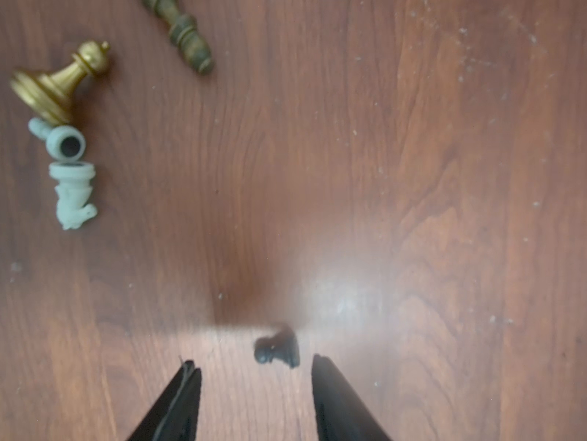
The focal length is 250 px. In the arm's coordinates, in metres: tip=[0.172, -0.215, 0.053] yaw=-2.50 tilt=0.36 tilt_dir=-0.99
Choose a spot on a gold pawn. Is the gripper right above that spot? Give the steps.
Gold pawn: at (45, 92)
Where the gripper would land: (258, 307)
Error right in the image ~ -0.092 m
Error up in the image ~ 0.101 m
Image right, in the arm's axes = (cos(yaw), sin(yaw)) = (cos(-2.50), sin(-2.50)) = (-0.801, -0.598)
Image up, in the arm's axes = (-sin(yaw), cos(yaw)) = (0.598, -0.801)
Move = error right * image right + error up * image up = -0.092 * (-0.801, -0.598) + 0.101 * (0.598, -0.801) = (0.134, -0.026) m
New position = tip + move = (0.172, -0.215) + (0.134, -0.026) = (0.306, -0.241) m
Distance to move = sqrt(0.134**2 + (-0.026)**2) = 0.136 m
Lined up (within 0.02 m)? 0.136 >= 0.02, so no
